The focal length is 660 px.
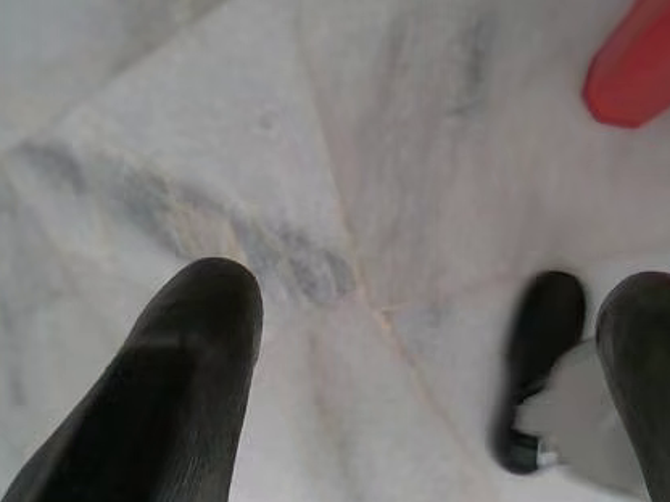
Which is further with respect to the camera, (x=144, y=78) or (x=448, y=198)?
(x=144, y=78)

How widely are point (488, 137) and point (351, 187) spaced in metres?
0.144

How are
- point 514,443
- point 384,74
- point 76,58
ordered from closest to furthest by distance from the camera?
point 514,443 < point 384,74 < point 76,58

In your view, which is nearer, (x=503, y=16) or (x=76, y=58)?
(x=503, y=16)

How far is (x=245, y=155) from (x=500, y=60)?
0.890 feet

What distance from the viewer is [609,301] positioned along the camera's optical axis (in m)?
0.103

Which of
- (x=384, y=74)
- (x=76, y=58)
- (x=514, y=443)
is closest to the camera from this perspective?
(x=514, y=443)

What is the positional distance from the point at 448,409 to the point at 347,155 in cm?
27.2

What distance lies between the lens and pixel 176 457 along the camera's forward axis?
0.064 meters

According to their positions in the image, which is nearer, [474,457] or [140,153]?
[474,457]

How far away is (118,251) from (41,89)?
19.5 cm

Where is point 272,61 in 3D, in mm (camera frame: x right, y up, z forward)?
(-62, 192, 676)

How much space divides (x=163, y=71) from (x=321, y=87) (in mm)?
168

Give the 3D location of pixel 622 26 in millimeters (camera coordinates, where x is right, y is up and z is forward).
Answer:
(237, 185, 524)

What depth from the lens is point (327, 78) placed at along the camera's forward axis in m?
0.665

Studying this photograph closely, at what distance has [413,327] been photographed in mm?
640

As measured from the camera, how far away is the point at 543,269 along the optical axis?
2.030 ft

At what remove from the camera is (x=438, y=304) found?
2.086ft

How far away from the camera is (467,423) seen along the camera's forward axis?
62.6 cm

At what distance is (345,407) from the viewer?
650mm

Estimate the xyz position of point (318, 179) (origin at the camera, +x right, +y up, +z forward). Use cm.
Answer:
(-1.6, 7.2, 66.3)

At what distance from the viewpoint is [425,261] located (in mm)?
640

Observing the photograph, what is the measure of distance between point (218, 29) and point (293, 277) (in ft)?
0.877
